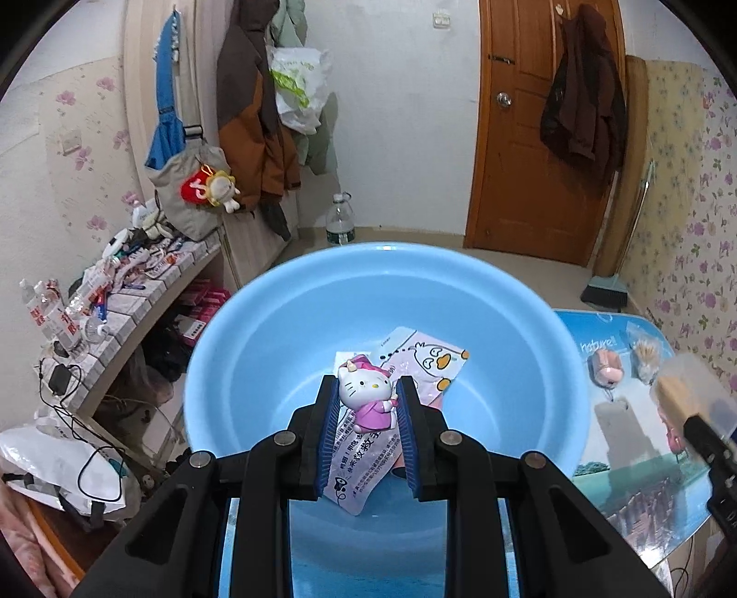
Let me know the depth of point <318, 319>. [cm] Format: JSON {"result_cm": 26}
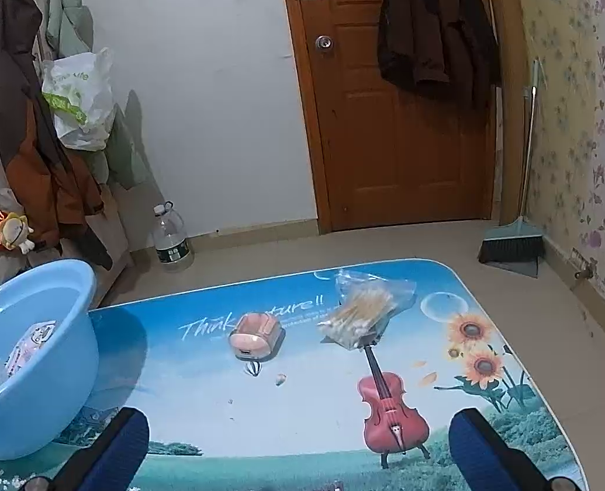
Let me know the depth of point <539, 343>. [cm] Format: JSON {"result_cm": 95}
